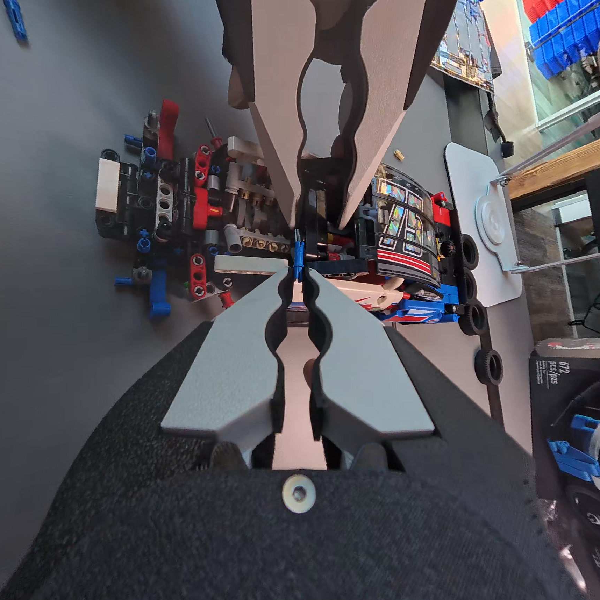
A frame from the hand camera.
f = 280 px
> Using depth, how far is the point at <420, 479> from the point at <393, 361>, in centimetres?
Approx. 3.4 centimetres
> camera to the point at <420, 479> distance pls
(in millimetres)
Approx. 52 millimetres
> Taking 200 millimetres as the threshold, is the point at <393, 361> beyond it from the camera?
No
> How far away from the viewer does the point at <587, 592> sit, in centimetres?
Approx. 31.8 centimetres
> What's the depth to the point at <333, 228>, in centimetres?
Approx. 16.9 centimetres
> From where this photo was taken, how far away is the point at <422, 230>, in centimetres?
Approx. 19.2 centimetres
